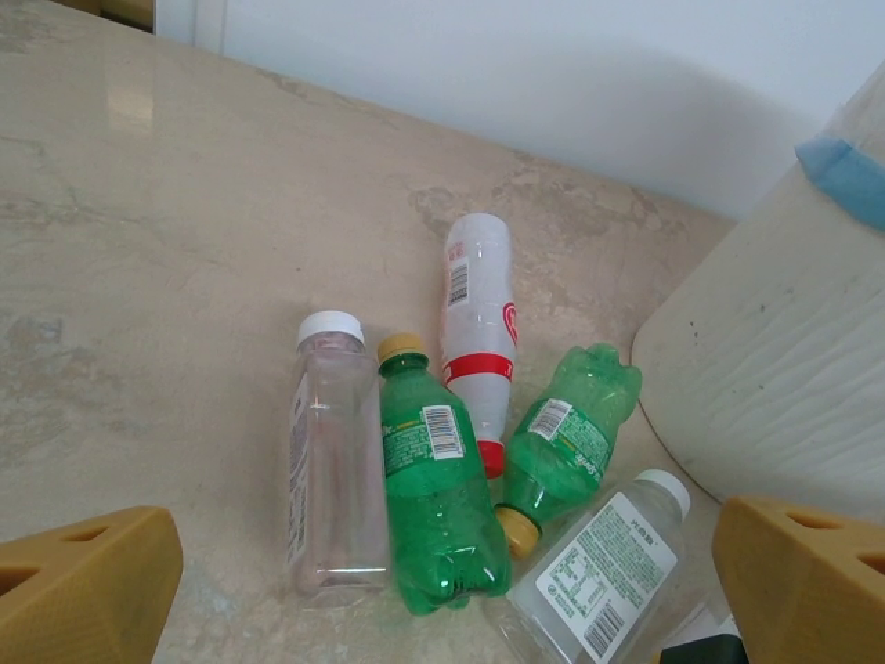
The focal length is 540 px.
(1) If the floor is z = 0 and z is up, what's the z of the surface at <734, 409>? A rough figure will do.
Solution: 8 centimeters.
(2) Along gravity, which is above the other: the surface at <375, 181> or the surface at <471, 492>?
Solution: The surface at <471, 492>.
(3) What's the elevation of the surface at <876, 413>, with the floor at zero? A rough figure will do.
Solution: 15 centimeters.
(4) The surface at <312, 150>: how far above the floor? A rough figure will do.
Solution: 0 centimeters.
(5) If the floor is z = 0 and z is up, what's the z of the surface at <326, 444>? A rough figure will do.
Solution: 6 centimeters.
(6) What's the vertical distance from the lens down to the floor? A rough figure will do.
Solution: 31 centimeters.
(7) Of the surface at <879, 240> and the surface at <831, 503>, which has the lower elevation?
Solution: The surface at <831, 503>.
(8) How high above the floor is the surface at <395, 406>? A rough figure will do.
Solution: 5 centimeters.
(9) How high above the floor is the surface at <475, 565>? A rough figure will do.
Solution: 6 centimeters.
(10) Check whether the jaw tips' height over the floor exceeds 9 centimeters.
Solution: Yes.
